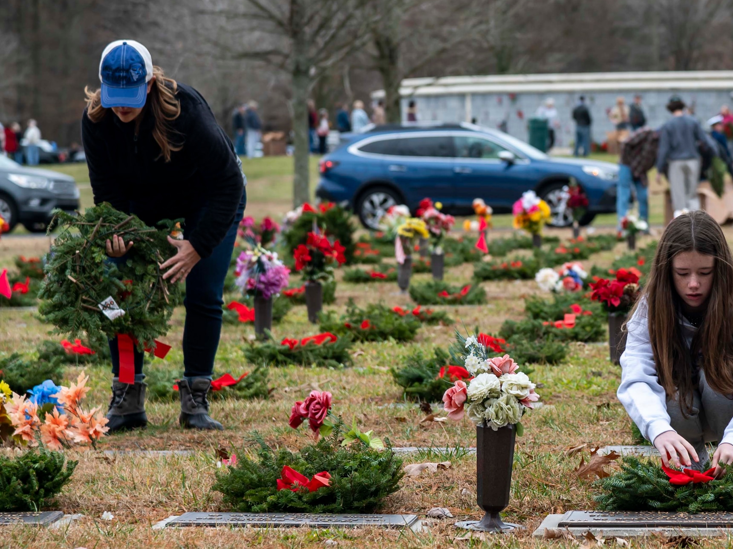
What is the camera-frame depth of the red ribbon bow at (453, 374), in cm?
1071.4
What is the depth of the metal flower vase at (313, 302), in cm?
1756.8
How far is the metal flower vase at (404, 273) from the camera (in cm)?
2100.6
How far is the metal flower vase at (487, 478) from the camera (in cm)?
689.5
